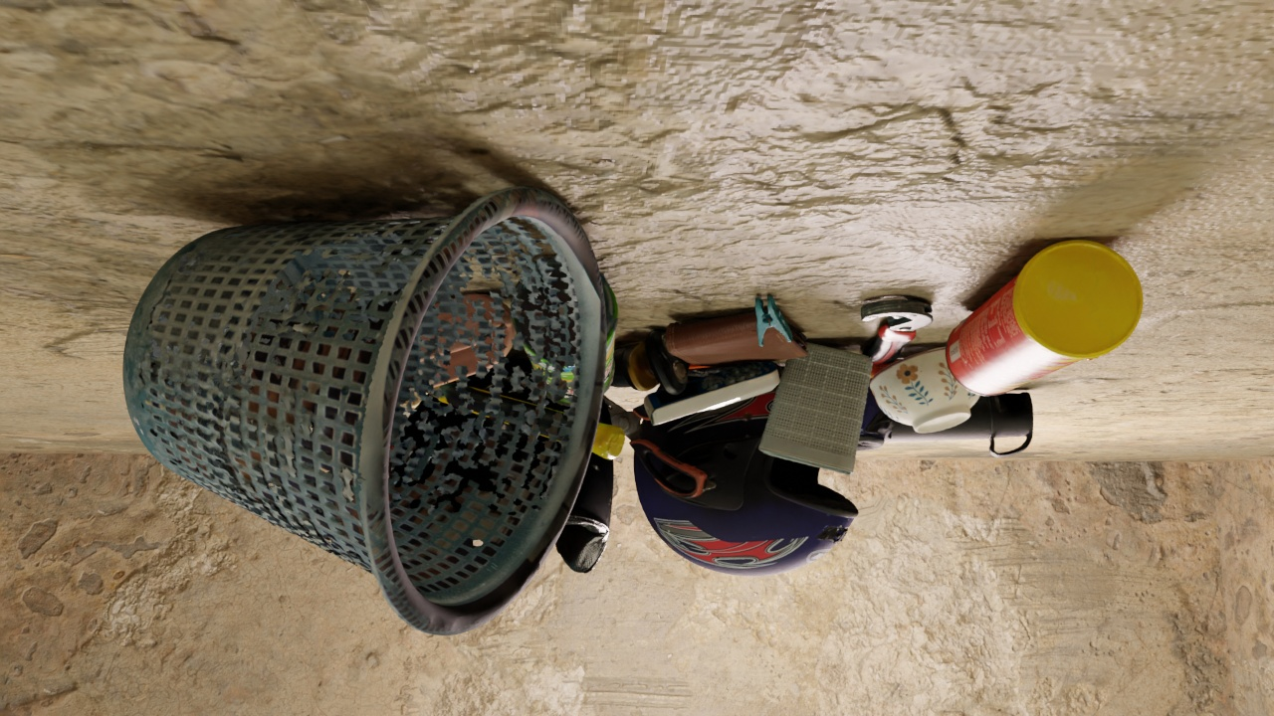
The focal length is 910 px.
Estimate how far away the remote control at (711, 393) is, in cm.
84.4
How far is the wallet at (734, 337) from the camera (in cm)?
79.3
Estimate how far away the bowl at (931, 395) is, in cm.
92.1
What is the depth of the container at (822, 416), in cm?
88.7
